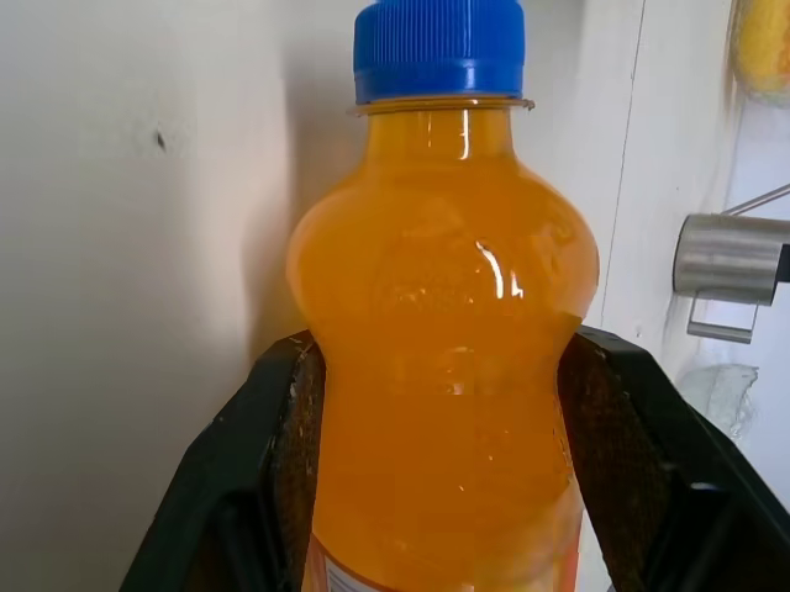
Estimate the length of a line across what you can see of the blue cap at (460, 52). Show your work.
True span ≈ 2.8 cm
Edges: (353, 53), (525, 52)
Span in pixels = √((525 − 353)² + (53 − 52)²) = 172 px
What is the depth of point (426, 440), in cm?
8.4
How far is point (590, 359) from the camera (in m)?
0.084
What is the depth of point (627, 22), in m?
0.243
